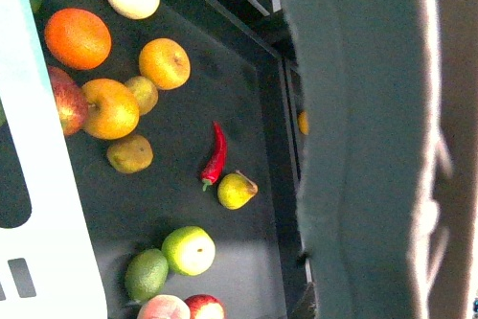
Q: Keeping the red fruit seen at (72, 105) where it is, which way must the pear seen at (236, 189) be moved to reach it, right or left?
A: left
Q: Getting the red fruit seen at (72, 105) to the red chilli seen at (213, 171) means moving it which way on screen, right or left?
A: right
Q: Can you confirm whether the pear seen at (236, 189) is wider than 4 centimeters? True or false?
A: true
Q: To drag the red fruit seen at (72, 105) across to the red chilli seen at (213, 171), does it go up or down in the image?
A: down
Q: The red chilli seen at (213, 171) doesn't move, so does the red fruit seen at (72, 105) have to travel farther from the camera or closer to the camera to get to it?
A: farther
